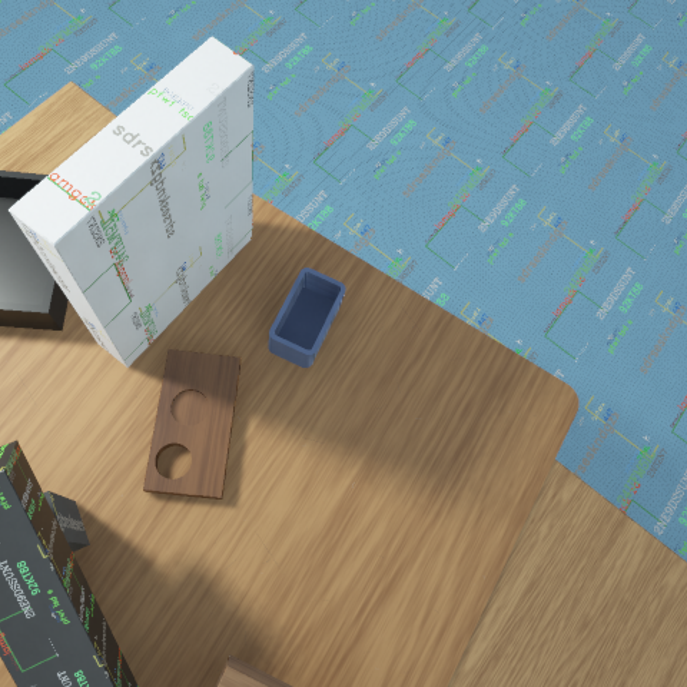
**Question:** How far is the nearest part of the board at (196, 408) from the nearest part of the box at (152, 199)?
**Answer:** 0.7 in

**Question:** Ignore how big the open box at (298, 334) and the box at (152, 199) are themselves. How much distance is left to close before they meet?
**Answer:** 2.4 in

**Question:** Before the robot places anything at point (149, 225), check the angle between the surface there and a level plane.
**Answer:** 90°

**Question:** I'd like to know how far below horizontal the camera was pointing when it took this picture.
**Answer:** 69°

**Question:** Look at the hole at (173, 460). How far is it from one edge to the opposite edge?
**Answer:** 1.1 in

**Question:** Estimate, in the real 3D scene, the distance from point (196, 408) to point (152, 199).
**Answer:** 7.3 in

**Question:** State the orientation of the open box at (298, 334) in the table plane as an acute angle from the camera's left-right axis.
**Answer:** 66°

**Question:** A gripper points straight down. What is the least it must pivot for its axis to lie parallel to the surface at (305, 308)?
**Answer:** 90°

